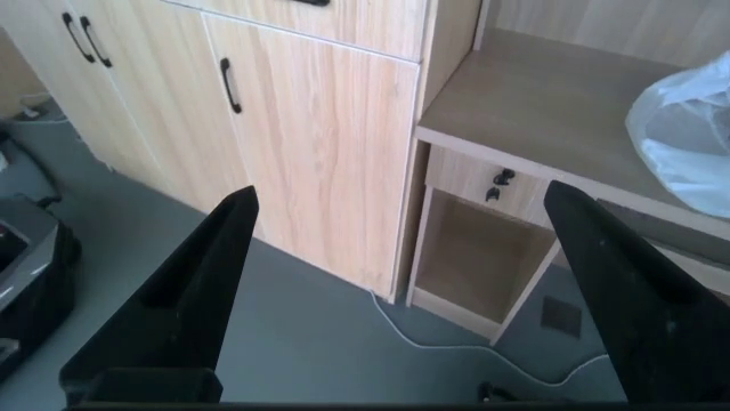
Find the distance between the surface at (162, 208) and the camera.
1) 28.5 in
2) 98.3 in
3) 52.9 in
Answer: 3)
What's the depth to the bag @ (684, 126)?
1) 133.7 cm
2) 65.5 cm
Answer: 2)
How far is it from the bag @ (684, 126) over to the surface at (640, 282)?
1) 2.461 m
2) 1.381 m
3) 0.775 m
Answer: 3)
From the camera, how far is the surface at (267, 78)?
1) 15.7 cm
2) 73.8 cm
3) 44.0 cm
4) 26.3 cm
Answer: 2)
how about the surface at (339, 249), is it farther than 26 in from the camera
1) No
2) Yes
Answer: 2)
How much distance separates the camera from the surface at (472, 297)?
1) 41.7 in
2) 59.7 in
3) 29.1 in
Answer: 1)
